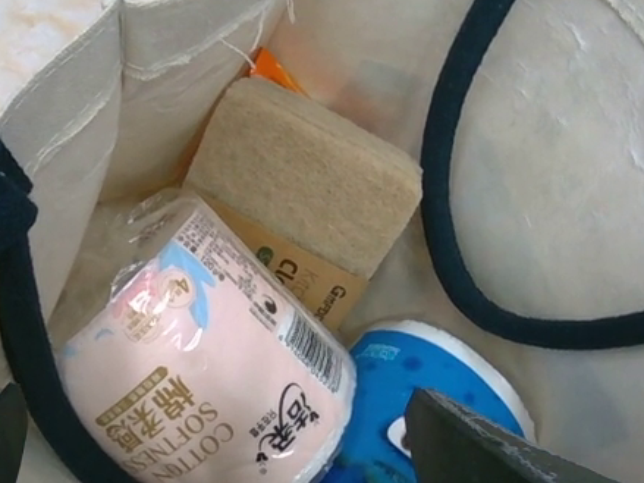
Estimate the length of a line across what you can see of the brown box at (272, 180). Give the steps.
True size ≈ 9.9 cm
Edges: (203, 135), (386, 254)
Size in the image = √((386 - 203)² + (254 - 135)²) = 218 px
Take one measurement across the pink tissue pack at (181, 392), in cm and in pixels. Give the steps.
True size ≈ 10.0 cm
Edges: (113, 458), (288, 291)
Size in the image = √((288 - 113)² + (458 - 291)²) = 242 px
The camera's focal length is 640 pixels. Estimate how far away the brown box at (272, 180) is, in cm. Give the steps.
Depth = focal length × true size / size in the image = 640 × 9.9 / 218 = 29.1 cm
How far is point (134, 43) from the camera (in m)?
0.181
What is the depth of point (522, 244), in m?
0.293
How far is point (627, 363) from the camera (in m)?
0.251
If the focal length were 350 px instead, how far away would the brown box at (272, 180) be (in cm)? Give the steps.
Depth = focal length × true size / size in the image = 350 × 9.9 / 218 = 15.9 cm
